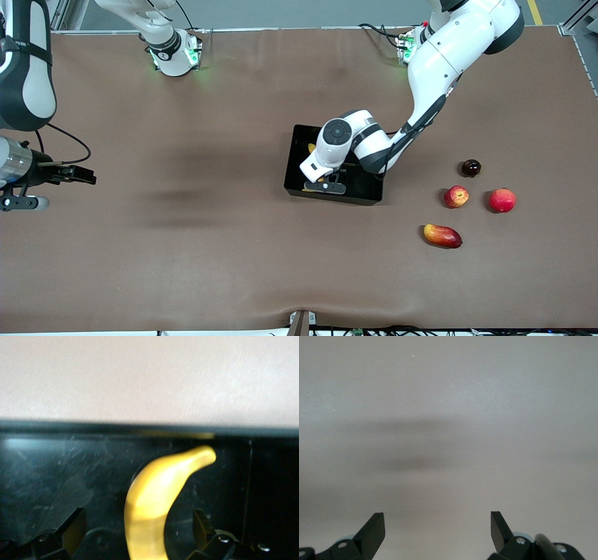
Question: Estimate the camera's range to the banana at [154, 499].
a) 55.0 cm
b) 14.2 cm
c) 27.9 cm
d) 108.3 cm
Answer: b

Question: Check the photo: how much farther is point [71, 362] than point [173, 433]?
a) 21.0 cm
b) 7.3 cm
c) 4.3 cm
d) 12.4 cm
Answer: c

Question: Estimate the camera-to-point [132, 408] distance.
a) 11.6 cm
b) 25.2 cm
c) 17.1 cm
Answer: c

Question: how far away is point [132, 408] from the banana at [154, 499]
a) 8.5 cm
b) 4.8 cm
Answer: a

